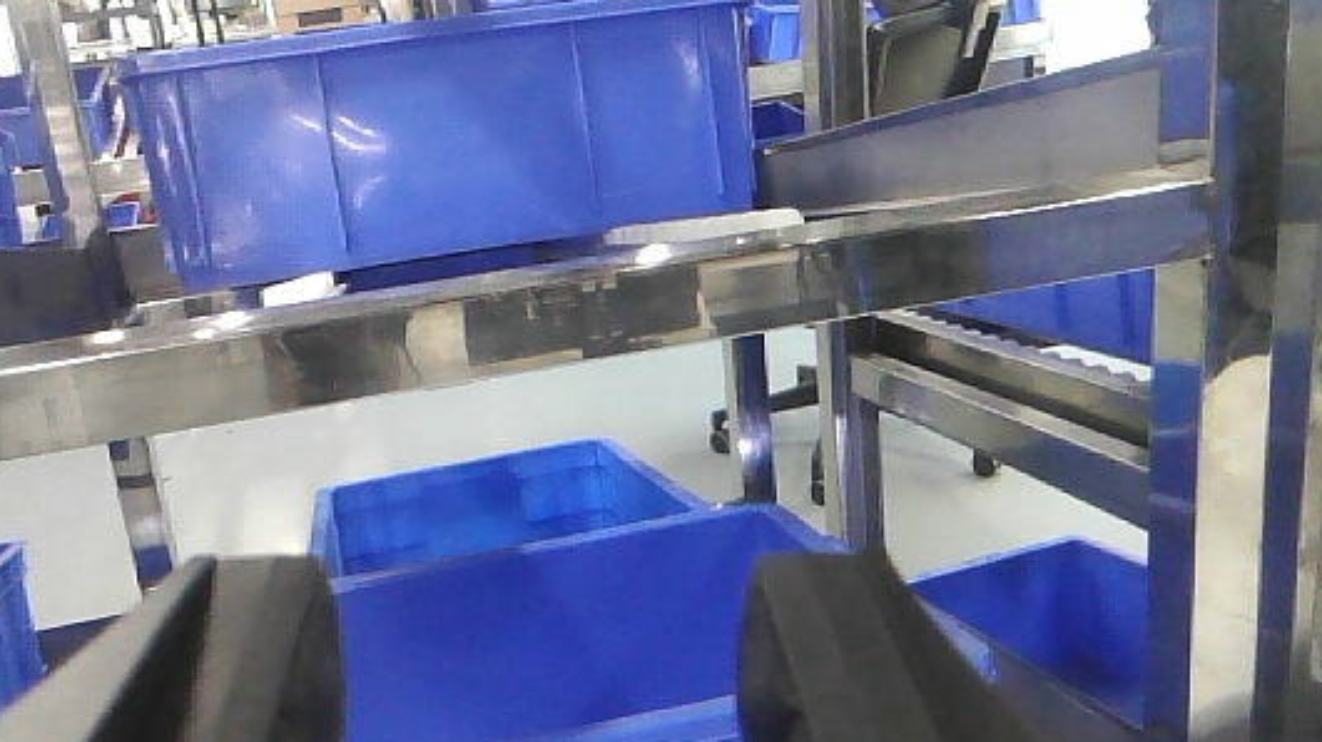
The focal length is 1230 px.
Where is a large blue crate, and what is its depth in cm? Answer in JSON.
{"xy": [399, 140], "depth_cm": 89.5}
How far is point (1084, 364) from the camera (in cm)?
95.2
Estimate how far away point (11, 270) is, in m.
0.890
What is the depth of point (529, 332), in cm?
51.8
